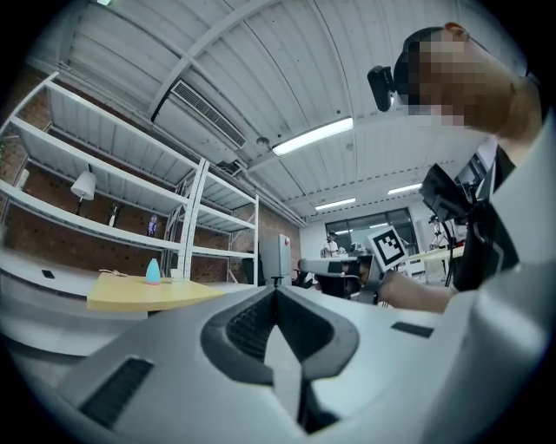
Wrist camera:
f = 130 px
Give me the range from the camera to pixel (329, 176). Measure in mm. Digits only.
2986
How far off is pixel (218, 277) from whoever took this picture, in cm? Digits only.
184.8
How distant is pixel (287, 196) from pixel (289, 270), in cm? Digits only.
211.9
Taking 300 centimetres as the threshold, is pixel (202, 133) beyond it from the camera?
no
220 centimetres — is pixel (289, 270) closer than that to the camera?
no
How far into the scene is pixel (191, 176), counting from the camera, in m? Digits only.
1.565
